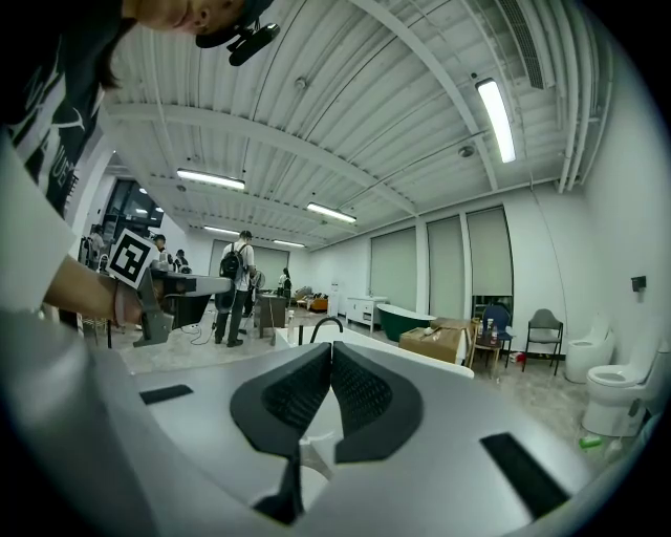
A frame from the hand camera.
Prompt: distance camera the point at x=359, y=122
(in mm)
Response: 1486

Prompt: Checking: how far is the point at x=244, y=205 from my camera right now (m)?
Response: 3.630

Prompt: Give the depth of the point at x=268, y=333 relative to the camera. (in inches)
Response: 110.6

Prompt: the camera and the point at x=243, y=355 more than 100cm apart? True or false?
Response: true

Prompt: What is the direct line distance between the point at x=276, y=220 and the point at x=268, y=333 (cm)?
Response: 333.2

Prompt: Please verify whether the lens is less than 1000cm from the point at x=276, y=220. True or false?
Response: true

